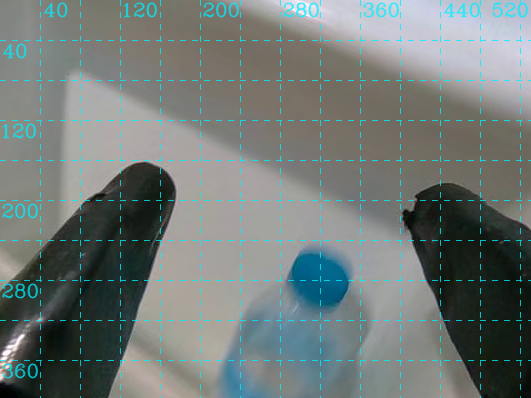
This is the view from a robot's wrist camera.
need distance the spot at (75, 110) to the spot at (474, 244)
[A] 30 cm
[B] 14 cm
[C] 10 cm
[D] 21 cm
[A] 30 cm
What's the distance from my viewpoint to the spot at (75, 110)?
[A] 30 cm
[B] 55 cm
[A] 30 cm
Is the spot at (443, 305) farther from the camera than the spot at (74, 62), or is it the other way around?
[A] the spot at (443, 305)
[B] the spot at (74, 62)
[B] the spot at (74, 62)
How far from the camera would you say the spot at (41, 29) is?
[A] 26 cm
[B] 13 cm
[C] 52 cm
[A] 26 cm
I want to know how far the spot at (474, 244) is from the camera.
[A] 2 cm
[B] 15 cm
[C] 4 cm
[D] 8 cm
[D] 8 cm
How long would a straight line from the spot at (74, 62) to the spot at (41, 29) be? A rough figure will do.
3 cm
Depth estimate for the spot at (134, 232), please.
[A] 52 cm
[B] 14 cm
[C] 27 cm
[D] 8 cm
[D] 8 cm
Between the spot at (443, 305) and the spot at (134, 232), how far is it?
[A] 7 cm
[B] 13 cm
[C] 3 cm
[A] 7 cm
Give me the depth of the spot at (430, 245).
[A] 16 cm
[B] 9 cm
[B] 9 cm
